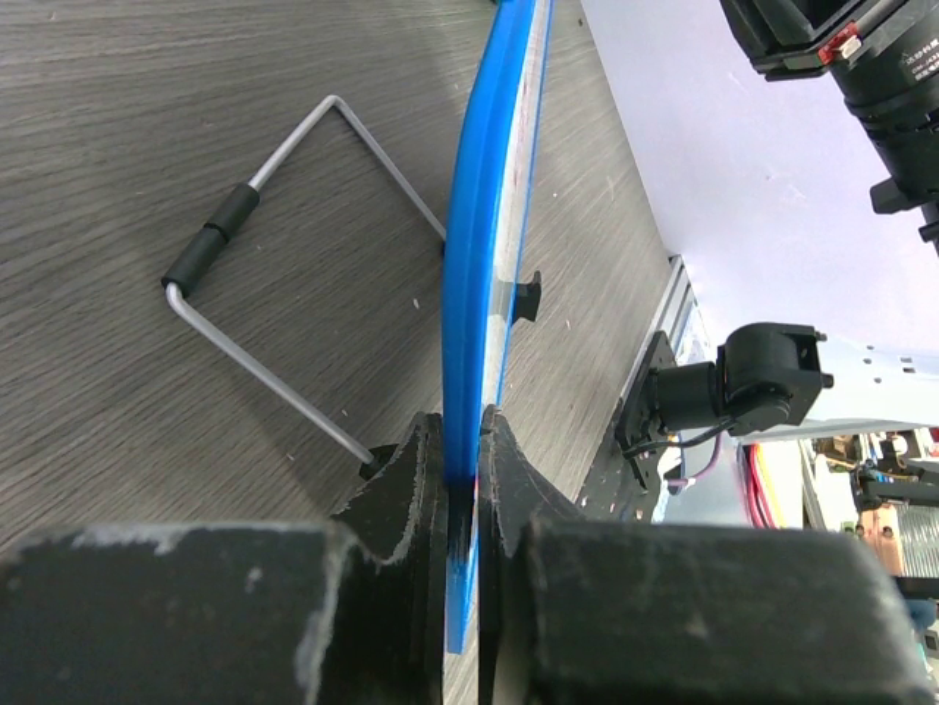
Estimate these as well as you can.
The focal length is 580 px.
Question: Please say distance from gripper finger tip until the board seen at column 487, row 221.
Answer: 73 millimeters

